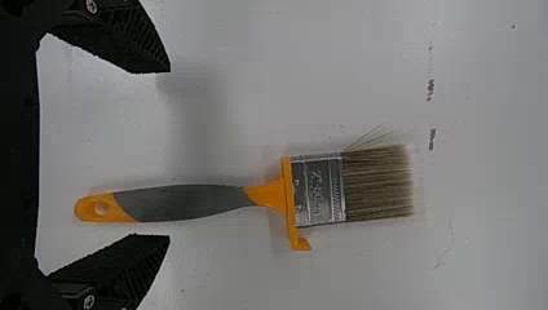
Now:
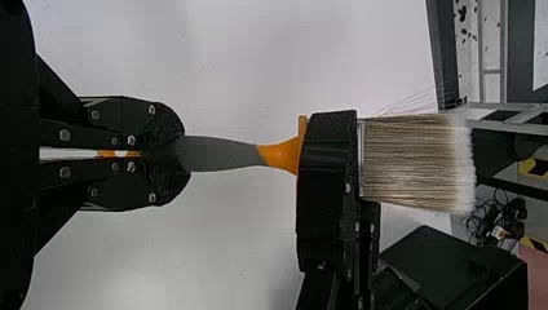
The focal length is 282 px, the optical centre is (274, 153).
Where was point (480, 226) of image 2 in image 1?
out of view
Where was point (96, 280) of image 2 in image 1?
out of view
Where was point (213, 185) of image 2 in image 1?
out of view
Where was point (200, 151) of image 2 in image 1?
moved
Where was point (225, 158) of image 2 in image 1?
moved
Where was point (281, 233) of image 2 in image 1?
out of view
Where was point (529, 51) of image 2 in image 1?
out of view
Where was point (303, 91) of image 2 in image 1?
out of view
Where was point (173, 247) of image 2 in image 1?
out of view
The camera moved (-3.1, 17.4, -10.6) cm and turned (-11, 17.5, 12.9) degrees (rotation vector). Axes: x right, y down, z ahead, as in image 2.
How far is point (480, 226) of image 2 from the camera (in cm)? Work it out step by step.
Same point in image 1: out of view, so can't triangulate
Estimated depth: about 193.7 cm
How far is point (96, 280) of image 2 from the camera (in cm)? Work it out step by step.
Same point in image 1: out of view, so can't triangulate
Estimated depth: about 29.6 cm
